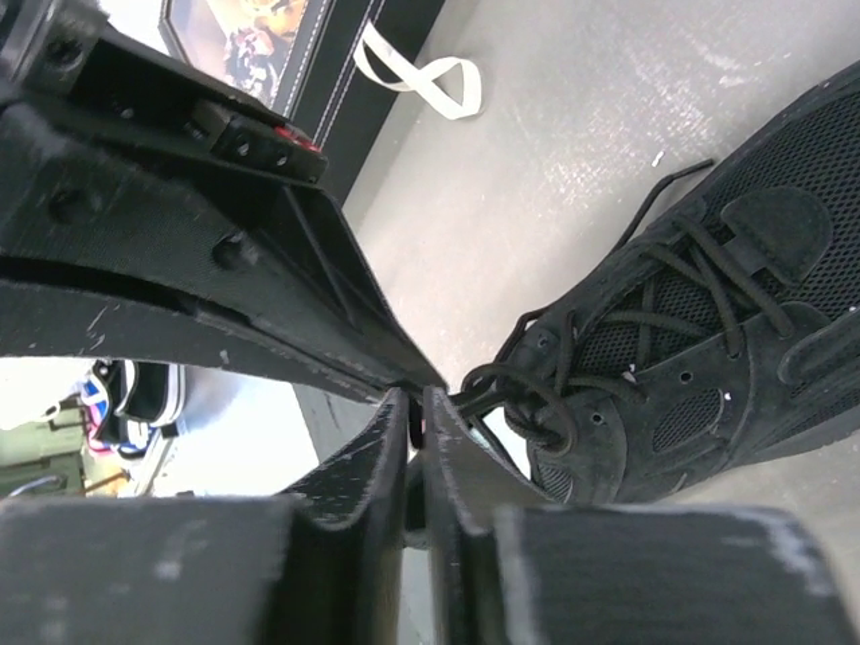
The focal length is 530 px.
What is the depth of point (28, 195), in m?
0.086
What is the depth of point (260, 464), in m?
0.621
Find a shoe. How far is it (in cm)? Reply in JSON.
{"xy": [700, 359], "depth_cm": 16.3}
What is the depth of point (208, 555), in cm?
3.2
